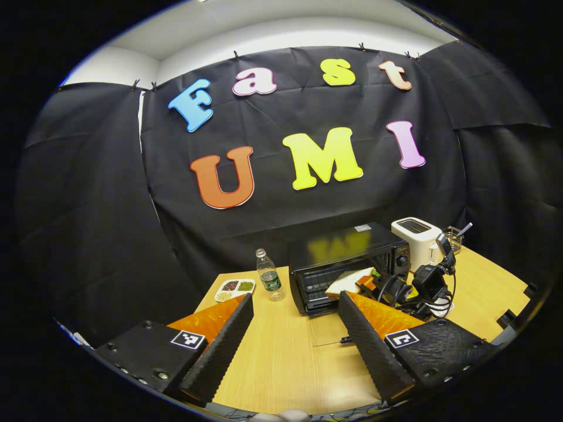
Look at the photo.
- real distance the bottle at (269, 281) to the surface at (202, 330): 46.1 cm.
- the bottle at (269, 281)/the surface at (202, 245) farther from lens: The surface at (202, 245).
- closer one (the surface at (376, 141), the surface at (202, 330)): The surface at (202, 330).
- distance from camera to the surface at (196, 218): 78.8 cm.
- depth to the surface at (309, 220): 78.2 cm.
